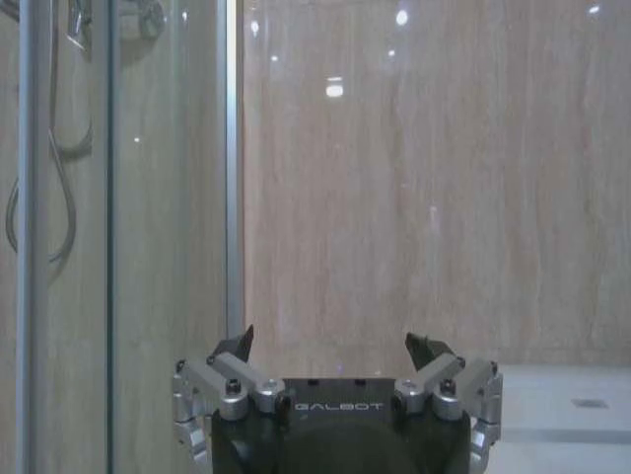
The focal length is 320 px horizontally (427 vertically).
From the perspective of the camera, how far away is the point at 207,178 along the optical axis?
60.2cm

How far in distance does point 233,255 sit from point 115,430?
1.127 ft

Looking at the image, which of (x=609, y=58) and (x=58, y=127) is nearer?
(x=58, y=127)

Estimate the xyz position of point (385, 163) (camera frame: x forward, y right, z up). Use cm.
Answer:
(67.6, 14.7, 12.7)

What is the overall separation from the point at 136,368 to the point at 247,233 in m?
0.338

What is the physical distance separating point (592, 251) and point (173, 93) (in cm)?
79.2

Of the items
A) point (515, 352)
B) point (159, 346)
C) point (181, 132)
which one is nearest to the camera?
point (159, 346)

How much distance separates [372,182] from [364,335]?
0.240m

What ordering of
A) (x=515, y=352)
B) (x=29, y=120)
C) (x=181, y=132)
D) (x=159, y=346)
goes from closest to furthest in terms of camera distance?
(x=29, y=120), (x=159, y=346), (x=181, y=132), (x=515, y=352)

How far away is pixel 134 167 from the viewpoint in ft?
1.204

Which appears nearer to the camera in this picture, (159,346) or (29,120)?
(29,120)

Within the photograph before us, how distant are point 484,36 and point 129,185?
722 millimetres

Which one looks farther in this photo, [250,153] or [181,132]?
[250,153]

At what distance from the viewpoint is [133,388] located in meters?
0.364

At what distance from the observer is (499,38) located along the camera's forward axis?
676 mm

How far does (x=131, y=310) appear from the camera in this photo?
356 mm

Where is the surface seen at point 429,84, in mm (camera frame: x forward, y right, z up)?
(683, 246, 258)

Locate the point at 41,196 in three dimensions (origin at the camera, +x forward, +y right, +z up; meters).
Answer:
(0.276, -0.240, 0.031)

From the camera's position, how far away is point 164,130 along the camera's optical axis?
0.443 metres

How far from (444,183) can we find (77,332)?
633 mm

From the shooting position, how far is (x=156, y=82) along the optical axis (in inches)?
16.79

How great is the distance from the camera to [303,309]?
25.79 inches

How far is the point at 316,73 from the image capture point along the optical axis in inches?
27.64
